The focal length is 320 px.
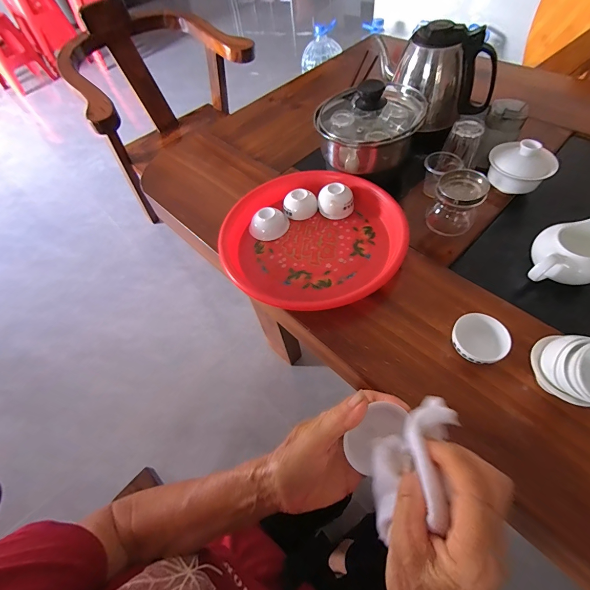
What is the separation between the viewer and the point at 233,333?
123.3cm

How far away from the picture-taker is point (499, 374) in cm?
34.4

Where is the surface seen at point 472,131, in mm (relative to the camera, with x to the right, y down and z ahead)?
(254, -232, 458)

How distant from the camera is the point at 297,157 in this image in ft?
1.968

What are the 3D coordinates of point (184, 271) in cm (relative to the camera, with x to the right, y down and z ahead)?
(-48.8, -10.3, 142.1)

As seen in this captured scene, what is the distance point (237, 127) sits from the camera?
26.65 inches

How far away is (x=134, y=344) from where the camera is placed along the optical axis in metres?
1.223

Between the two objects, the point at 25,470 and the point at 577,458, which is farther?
the point at 25,470

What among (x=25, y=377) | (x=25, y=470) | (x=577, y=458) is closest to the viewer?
(x=577, y=458)

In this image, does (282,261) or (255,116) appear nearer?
(282,261)

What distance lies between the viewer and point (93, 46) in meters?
1.192

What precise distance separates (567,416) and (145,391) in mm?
1158

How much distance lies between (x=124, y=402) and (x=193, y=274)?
0.567m

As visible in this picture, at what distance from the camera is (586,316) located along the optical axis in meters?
0.375

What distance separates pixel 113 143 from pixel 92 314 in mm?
678

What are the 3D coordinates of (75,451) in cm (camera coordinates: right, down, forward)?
(-69.5, 49.6, 101.5)

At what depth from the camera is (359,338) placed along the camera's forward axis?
0.381m

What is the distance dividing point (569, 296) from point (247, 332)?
984 mm

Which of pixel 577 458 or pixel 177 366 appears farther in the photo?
pixel 177 366

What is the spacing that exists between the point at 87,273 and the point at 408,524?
1.645 meters

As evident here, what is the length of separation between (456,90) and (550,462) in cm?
55.3

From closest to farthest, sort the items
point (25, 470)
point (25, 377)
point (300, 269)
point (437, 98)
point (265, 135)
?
point (300, 269) → point (437, 98) → point (265, 135) → point (25, 470) → point (25, 377)

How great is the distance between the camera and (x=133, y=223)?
167.1cm
